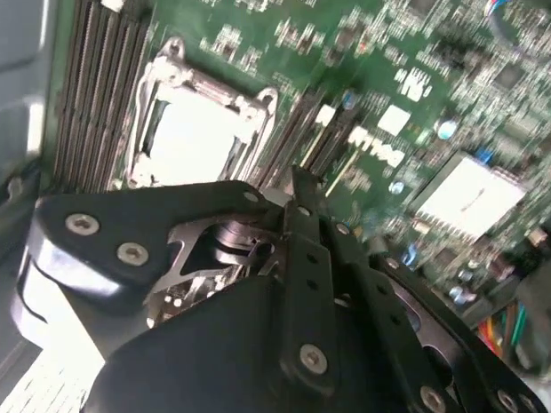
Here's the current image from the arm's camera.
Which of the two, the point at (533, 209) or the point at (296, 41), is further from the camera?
The point at (533, 209).

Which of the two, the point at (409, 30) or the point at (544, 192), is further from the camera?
The point at (544, 192).

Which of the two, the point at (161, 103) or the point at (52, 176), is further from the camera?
The point at (52, 176).

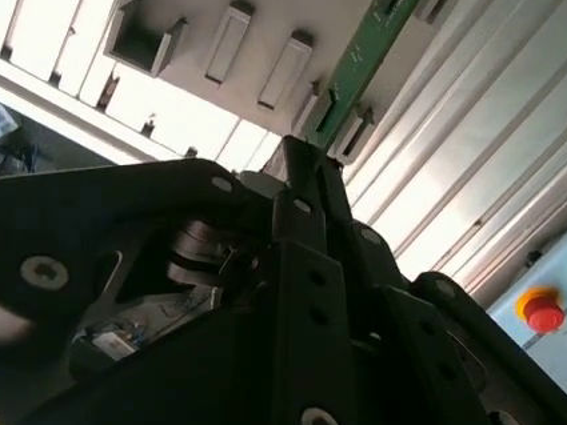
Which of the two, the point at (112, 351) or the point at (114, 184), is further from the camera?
The point at (112, 351).

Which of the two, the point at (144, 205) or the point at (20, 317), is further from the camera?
The point at (144, 205).

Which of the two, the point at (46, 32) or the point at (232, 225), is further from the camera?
The point at (46, 32).

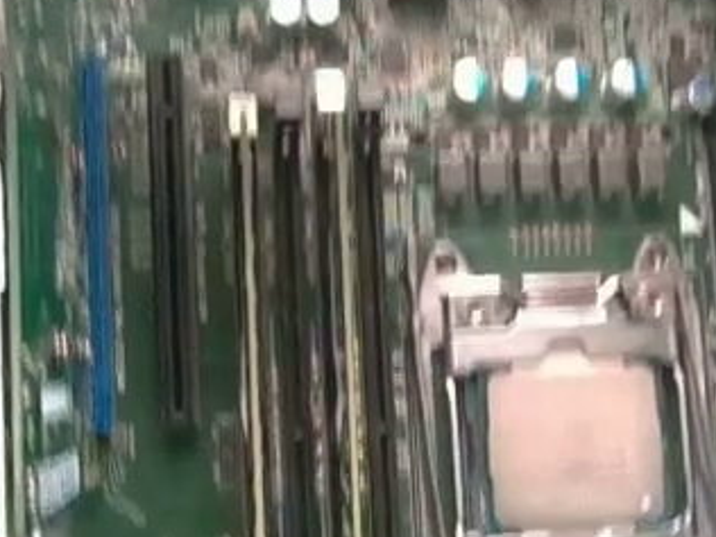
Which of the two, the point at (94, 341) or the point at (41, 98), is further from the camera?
The point at (94, 341).

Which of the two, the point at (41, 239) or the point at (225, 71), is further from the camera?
The point at (225, 71).

